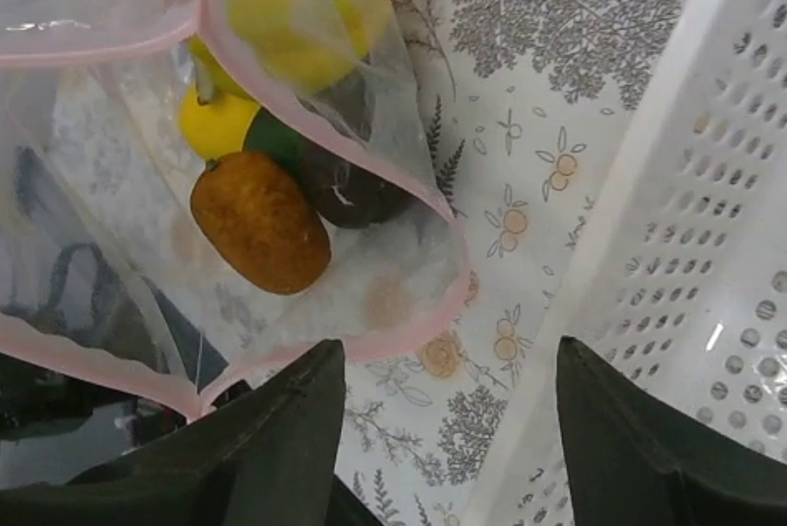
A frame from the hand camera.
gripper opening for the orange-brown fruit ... 44 millimeters.
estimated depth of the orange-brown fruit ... 273 millimeters.
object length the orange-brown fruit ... 65 millimeters.
